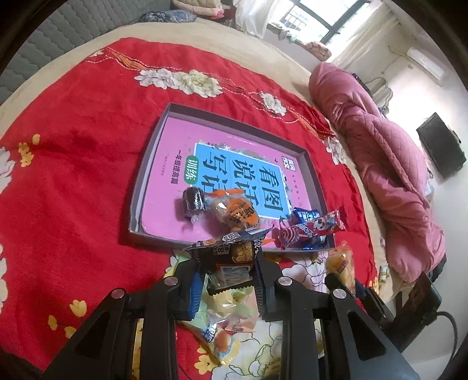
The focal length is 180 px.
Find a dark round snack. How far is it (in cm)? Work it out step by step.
Position in the image: (194, 206)
Opposite edges: (192, 187), (195, 215)
Apparent span = √((195 - 192)² + (215 - 187)²) = 28 px
Real span ≈ 3.2 cm
Depth = focal length · real span / apparent span = 180 · 3.2 / 28 = 20.6 cm
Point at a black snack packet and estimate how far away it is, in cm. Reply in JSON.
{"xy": [226, 257], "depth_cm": 9.3}
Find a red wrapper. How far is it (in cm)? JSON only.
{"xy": [327, 224], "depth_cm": 23.1}
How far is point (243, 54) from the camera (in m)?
0.637
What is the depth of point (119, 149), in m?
0.204
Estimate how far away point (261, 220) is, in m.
0.256
